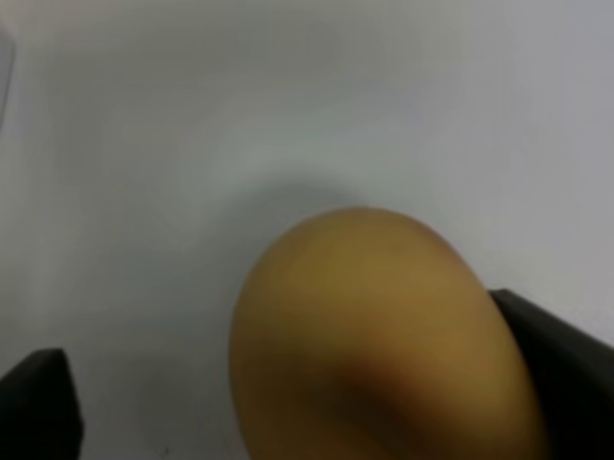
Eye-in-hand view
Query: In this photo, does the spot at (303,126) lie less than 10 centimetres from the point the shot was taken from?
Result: No.
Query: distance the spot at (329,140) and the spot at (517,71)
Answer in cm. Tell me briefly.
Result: Roughly 5.4 centimetres.
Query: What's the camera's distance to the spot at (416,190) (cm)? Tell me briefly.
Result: About 15.4 centimetres.
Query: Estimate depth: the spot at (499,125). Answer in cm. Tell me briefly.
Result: Around 15.4 centimetres.
